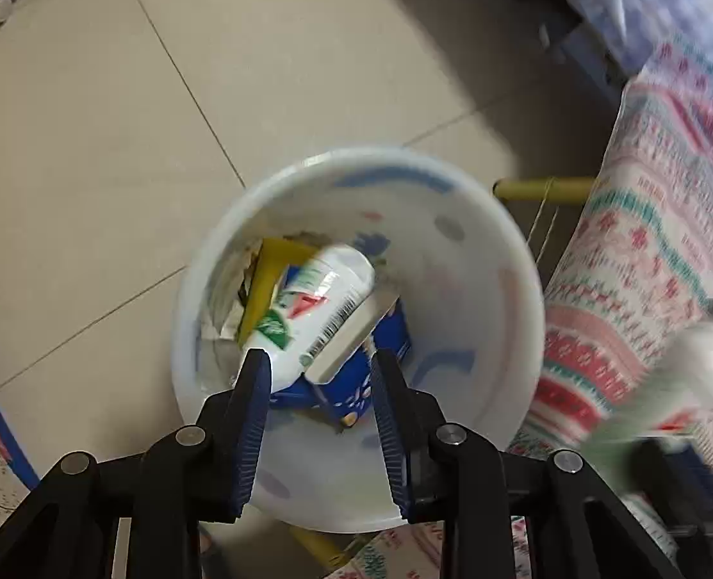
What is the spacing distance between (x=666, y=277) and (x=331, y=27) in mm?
552

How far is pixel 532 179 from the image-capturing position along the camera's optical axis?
23.68 inches

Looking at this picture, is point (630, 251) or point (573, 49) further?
point (573, 49)

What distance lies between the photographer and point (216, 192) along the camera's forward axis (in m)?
0.460

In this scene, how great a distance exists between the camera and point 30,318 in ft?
1.254

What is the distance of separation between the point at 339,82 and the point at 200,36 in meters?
0.217

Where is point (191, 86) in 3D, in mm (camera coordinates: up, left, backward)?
(271, 218, -454)

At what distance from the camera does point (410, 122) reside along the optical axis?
1.779 ft

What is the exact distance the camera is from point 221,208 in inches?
18.16

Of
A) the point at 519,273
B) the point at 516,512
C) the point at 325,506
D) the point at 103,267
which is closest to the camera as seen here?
the point at 516,512

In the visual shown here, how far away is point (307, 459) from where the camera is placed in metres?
0.228

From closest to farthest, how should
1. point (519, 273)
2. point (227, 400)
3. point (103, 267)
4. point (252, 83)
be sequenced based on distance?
point (227, 400) < point (519, 273) < point (103, 267) < point (252, 83)

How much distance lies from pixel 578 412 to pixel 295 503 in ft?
0.529

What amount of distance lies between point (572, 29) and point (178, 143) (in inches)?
31.17

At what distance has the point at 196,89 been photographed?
45.6 cm

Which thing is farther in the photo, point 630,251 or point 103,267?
point 103,267

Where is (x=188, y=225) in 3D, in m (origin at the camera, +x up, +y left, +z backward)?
(0.075, 0.201, -0.449)

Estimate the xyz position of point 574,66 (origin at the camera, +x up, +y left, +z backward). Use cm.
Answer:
(46.0, -47.9, -66.6)

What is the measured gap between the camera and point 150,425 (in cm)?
42.5

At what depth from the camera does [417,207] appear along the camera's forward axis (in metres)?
0.220

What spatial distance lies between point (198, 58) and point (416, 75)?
12.82 inches

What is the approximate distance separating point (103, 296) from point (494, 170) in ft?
1.903

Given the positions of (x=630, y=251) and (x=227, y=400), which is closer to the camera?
(x=227, y=400)
